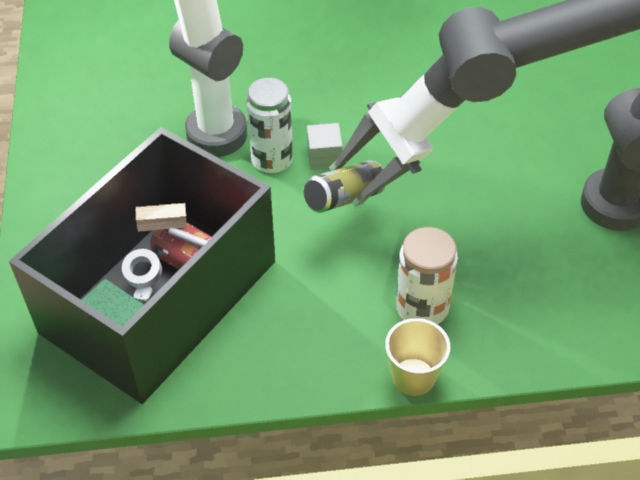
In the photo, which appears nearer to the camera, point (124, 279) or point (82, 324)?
point (82, 324)

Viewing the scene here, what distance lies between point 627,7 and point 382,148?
0.532 meters

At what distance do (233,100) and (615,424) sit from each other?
3.594ft

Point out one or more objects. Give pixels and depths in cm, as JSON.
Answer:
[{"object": "block", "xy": [161, 217], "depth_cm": 143.6}, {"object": "cup", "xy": [417, 354], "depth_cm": 140.5}]

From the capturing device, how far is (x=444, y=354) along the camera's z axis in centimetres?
134.5

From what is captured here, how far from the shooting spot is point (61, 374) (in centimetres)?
140.5

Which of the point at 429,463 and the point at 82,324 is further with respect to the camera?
the point at 82,324

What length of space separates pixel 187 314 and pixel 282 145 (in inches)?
14.12

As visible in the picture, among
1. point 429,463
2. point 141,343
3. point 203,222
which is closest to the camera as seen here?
point 429,463

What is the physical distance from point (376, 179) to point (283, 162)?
0.816 ft

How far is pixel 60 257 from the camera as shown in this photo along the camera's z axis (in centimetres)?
139.2

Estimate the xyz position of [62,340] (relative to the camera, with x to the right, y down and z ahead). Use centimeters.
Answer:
(-35.6, 13.9, 140.0)

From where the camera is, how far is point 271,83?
1549 millimetres

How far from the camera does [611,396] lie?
2.215 meters

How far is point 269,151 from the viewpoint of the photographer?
62.72 inches

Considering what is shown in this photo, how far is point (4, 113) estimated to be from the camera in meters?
2.780

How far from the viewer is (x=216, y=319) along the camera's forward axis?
4.744ft

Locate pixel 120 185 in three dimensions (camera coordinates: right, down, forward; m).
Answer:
(-0.282, -0.077, 1.433)
